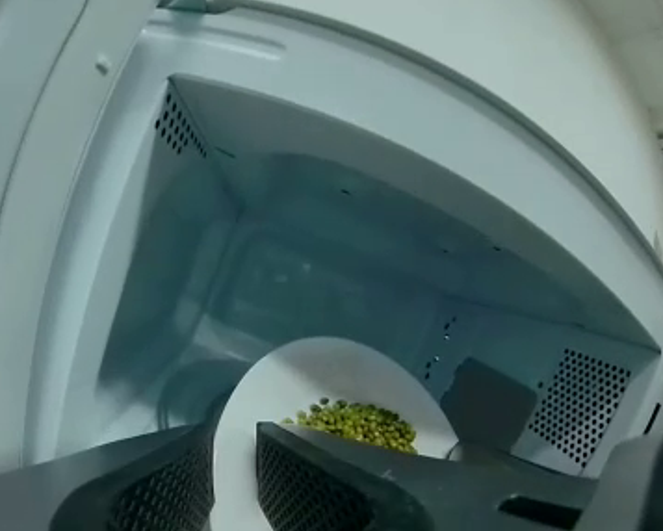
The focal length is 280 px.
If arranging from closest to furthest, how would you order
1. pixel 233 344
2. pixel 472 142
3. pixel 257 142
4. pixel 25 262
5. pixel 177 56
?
pixel 25 262 → pixel 177 56 → pixel 472 142 → pixel 257 142 → pixel 233 344

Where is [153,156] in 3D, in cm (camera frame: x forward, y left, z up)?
(7.8, 5.7, 3.9)

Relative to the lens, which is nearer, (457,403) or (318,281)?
(457,403)

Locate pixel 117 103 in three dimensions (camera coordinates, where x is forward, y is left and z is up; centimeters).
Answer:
(5.9, 5.7, 5.0)

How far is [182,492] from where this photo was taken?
0.067 metres

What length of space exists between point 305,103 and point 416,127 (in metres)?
0.034

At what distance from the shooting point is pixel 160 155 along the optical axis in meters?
0.083

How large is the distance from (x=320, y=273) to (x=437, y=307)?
0.522ft

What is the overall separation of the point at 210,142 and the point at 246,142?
2.2 cm

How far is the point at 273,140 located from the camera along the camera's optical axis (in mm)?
105

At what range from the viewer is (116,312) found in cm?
9.0

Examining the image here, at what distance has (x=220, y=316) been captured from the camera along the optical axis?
1.059 ft

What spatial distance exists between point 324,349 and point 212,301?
0.213 meters

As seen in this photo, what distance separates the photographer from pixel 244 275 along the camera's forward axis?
1.081ft

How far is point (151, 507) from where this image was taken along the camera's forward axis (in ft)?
0.162

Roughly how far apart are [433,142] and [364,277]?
11.13 inches

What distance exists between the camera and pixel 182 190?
0.122 metres

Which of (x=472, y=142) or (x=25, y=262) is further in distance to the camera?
(x=472, y=142)

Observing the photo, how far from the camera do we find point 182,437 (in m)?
0.079

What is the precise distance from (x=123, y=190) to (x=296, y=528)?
13.0 centimetres

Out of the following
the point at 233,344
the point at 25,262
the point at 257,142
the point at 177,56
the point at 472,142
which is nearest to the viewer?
the point at 25,262

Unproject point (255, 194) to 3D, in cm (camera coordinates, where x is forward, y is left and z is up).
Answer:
(24.0, 6.5, 6.5)

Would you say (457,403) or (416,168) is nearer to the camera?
(416,168)
